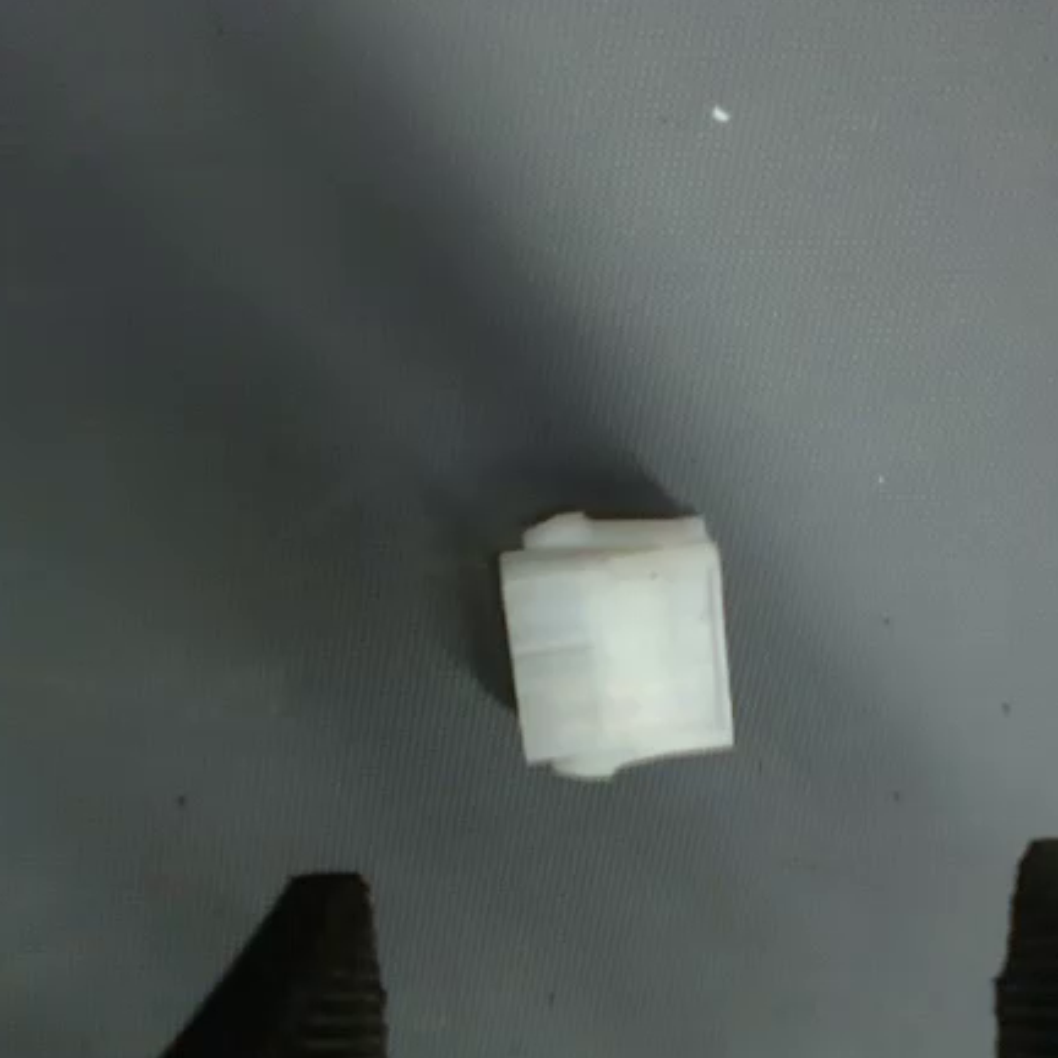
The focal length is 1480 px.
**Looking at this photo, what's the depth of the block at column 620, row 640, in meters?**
0.163 meters.

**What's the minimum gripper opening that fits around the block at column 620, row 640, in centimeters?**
2.4 centimeters.

